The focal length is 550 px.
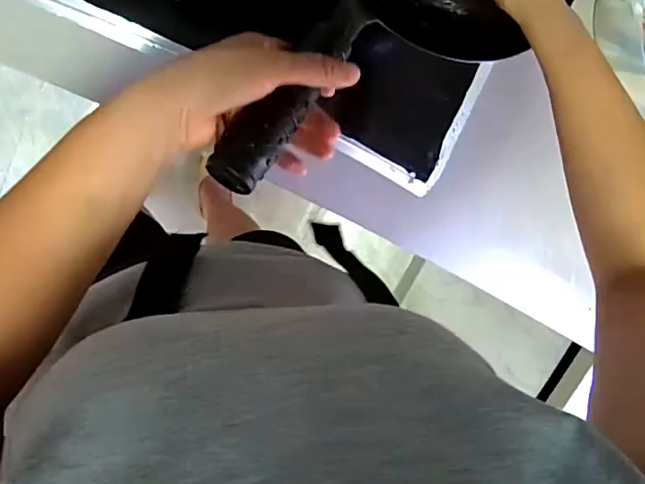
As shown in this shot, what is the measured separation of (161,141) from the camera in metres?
0.310

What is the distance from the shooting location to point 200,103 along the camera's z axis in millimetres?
314

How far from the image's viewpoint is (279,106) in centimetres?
35.8

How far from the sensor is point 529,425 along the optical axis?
8.49 inches

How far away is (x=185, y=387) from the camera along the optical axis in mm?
206

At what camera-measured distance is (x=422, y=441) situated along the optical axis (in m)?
0.204

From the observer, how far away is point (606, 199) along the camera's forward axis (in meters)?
0.346

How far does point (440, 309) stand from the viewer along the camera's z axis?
4.231 feet

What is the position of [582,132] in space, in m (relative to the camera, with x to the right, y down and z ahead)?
(0.190, -0.079, 0.358)

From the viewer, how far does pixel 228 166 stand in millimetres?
347
